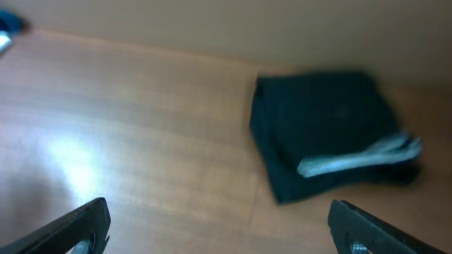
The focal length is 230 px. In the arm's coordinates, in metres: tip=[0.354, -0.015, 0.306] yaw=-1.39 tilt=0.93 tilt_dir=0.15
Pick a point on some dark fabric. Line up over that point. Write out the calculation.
Dark fabric: at (322, 115)
Spot straight below the gripper: (214, 240)
Error right in the image ~ 0.202 m
Error up in the image ~ 0.220 m
Image right, in the arm's axes = (cos(yaw), sin(yaw)) = (cos(-1.39), sin(-1.39)) = (0.180, -0.984)
Image up, in the arm's axes = (-sin(yaw), cos(yaw)) = (0.984, 0.180)
Move = error right * image right + error up * image up = 0.202 * (0.180, -0.984) + 0.220 * (0.984, 0.180) = (0.253, -0.159) m
Target = tip + move = (0.354, -0.015) + (0.253, -0.159) = (0.607, -0.174) m
Distance to move = sqrt(0.253**2 + (-0.159)**2) = 0.299 m
Lined up before the move (within 0.02 m)? 0.299 >= 0.02, so no
